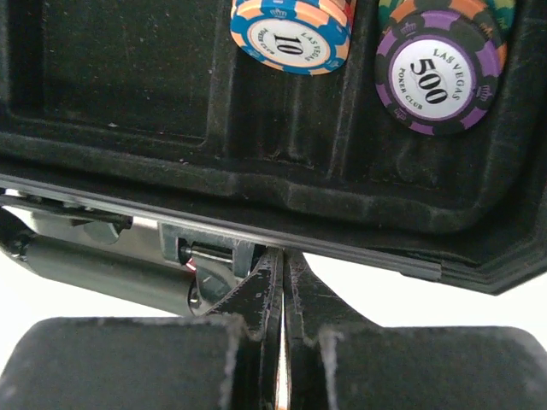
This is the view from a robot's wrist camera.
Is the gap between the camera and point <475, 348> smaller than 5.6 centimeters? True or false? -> True
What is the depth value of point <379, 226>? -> Approx. 13.0 centimeters
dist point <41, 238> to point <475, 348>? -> Approx. 21.1 centimeters
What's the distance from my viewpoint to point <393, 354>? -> Approx. 3.1 centimeters
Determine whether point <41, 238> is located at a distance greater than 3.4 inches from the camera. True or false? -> True
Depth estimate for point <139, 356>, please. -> Approx. 3.2 centimeters
